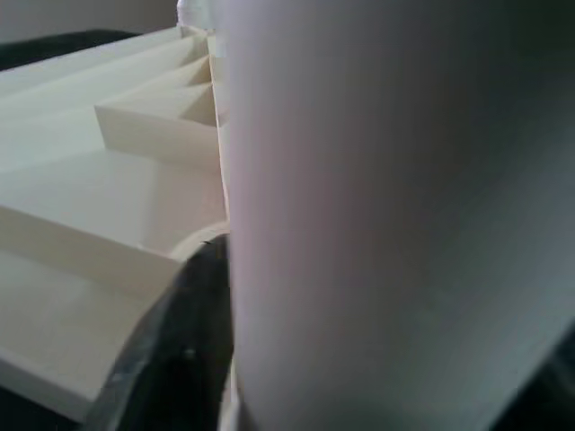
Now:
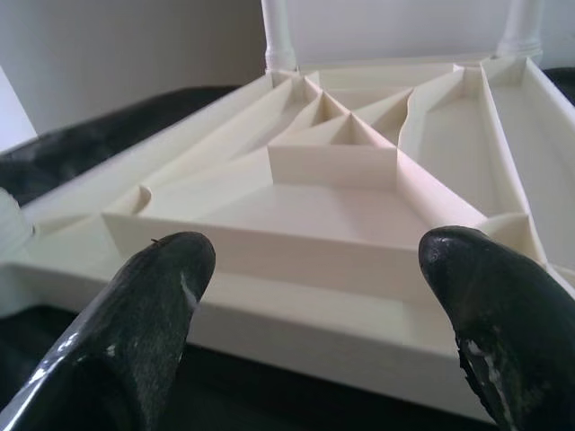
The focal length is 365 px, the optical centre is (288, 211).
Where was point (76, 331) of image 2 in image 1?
on the gripper
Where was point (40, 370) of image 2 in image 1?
on the gripper
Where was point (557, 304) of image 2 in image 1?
on the gripper
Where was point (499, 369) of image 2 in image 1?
on the gripper
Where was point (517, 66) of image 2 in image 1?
hidden
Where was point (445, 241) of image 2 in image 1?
on the gripper
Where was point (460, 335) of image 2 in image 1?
on the gripper
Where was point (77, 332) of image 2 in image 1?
on the gripper
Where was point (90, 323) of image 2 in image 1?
on the gripper
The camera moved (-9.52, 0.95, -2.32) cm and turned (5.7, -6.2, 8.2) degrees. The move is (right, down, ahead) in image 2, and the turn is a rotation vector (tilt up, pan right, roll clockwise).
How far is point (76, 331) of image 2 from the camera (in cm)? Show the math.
Match in image 1: it moves with the camera, so can't triangulate
Depth by eye ~ 6.1 cm
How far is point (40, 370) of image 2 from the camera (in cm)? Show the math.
Match in image 1: it moves with the camera, so can't triangulate
Depth by eye ~ 5.5 cm
